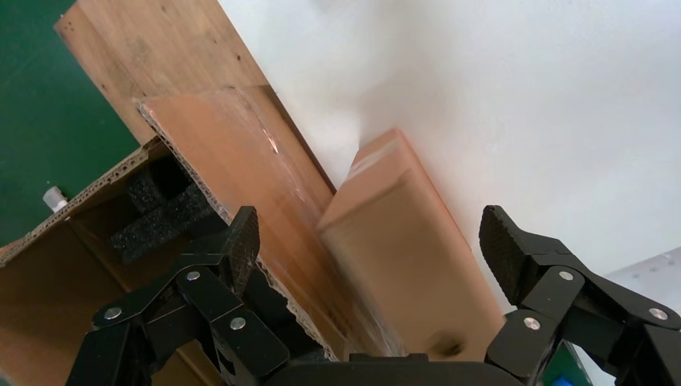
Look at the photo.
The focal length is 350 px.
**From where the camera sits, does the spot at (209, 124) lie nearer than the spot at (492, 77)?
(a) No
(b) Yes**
b

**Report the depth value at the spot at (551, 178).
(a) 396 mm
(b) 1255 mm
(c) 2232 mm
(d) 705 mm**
a

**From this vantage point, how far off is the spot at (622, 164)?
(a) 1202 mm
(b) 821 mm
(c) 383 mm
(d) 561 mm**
c

